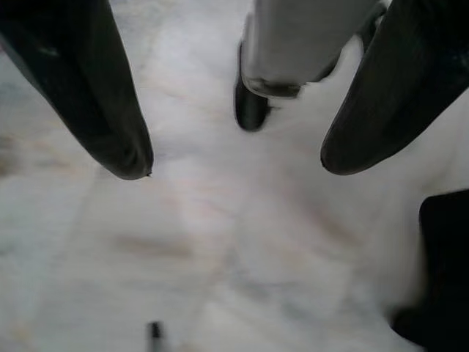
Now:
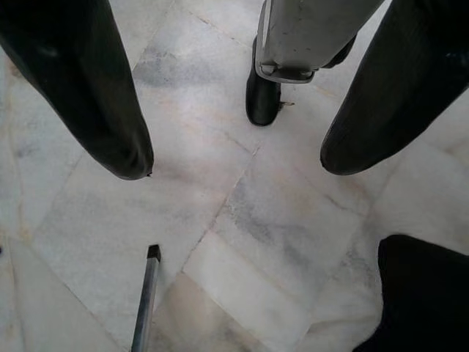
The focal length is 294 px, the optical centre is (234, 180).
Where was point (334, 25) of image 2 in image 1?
moved
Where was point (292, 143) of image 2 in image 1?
[275, 203]
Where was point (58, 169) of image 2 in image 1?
[46, 261]
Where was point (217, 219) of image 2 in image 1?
[213, 287]
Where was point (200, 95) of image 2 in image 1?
[177, 169]
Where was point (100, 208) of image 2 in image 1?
[94, 294]
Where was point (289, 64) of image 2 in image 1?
moved
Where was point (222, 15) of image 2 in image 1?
[187, 88]
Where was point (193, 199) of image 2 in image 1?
[187, 271]
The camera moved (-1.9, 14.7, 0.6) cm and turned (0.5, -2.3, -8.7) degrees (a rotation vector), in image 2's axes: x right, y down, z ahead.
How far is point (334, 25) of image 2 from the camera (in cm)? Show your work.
In image 1: it moved, so can't triangulate
Estimated depth ≈ 18.9 cm
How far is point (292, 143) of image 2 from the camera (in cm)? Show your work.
In image 1: (275, 203)
Lens distortion: small
Corrected for the turn = (275, 203) rotated by (-0.5, 2.3, 8.7) degrees = (283, 213)
Shift in y = 213 - 143 = 70 px
Pixels from centre = 213 - 180 = 33 px
Depth = (focal length * move down - pixels from centre * move ahead) / shift = (294 * 14.7 - 33 * 0.6) / 70 = (4321.8 - 19.8) / 70 = 4302 / 70 = 61.5 cm
